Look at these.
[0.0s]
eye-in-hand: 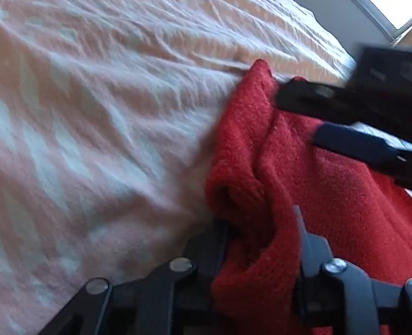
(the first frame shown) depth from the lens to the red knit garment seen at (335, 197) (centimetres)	14.6
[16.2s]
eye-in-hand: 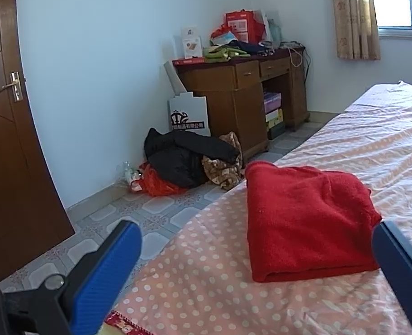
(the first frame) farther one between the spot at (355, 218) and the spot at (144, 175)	spot at (355, 218)
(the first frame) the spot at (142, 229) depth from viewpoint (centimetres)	9.5
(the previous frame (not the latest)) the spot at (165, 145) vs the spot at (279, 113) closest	spot at (165, 145)
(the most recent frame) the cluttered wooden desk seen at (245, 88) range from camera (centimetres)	188.5
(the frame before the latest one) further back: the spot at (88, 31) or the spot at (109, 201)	spot at (88, 31)
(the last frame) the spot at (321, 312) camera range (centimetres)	28.4
